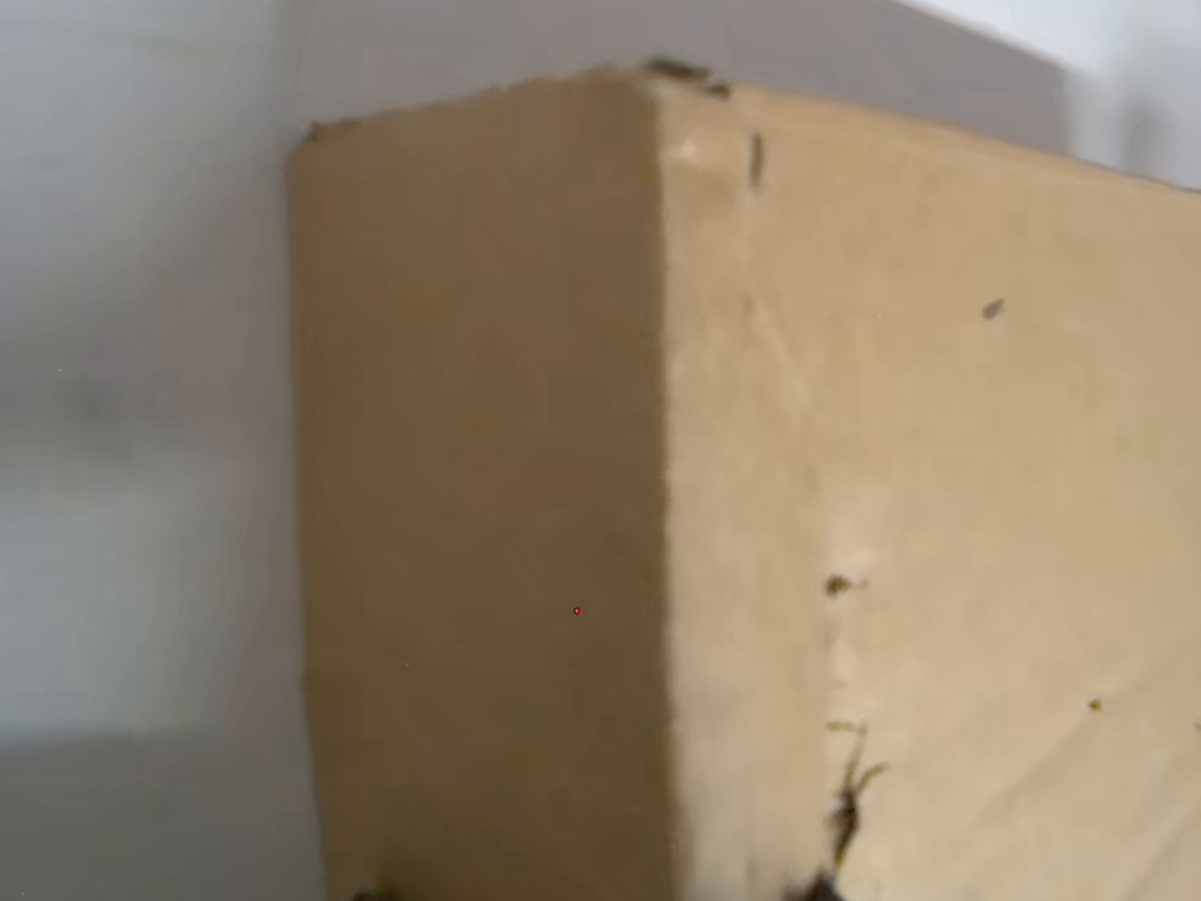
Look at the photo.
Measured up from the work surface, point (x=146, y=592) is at 0.0 centimetres.
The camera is 8.6 centimetres above the work surface.
